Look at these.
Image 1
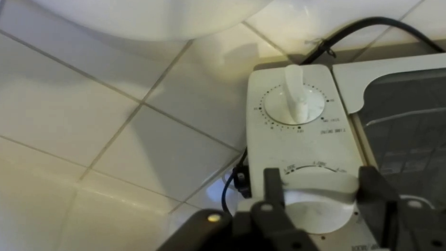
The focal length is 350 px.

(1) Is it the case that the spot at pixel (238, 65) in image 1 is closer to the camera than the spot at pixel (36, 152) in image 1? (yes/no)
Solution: Yes
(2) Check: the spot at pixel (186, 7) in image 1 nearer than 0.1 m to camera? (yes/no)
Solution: No
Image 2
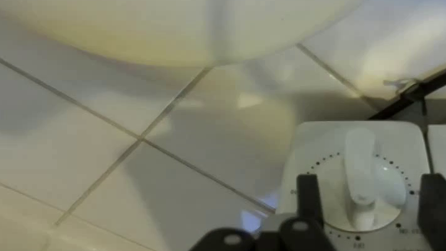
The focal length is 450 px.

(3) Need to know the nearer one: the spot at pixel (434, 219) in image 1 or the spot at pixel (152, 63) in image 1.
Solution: The spot at pixel (434, 219) in image 1
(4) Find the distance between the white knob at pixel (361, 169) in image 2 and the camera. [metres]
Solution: Around 0.172 m
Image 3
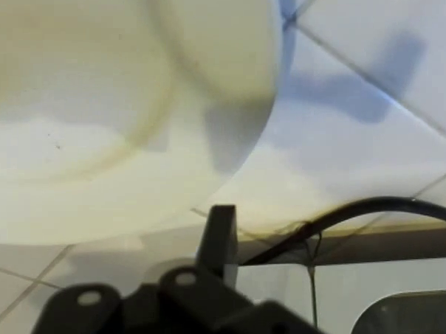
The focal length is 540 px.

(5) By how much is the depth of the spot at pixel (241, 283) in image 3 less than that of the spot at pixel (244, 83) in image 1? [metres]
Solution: 0.046 m
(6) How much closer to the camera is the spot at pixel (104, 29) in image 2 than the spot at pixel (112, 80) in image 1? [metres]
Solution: 0.099 m
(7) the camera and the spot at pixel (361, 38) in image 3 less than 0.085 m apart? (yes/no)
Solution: No
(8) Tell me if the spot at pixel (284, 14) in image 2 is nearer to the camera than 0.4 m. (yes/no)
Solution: Yes
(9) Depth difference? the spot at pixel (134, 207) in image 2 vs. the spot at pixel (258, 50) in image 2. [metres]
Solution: Around 0.141 m
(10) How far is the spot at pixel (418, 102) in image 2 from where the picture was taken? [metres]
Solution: Around 0.221 m
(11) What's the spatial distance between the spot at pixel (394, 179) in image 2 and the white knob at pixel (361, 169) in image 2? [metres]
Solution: Around 0.018 m
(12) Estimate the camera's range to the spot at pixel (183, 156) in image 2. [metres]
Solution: Around 0.286 m
